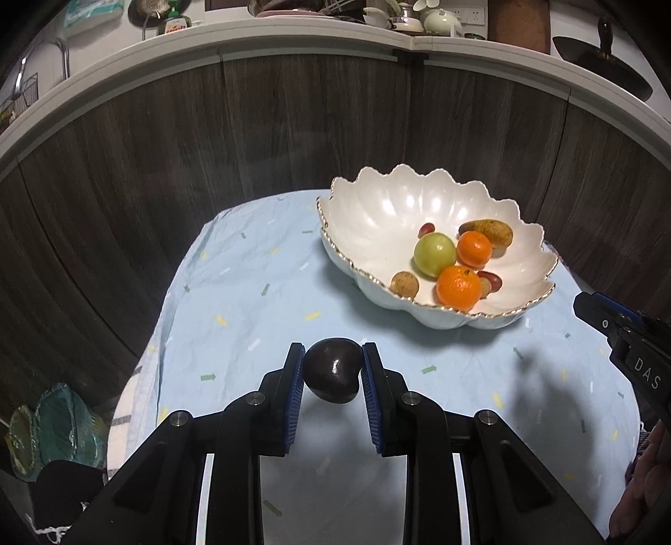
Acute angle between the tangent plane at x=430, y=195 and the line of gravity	41°
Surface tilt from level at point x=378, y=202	50°
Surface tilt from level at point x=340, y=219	58°
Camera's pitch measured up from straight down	47°
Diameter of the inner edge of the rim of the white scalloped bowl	275 mm
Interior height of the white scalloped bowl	64 mm
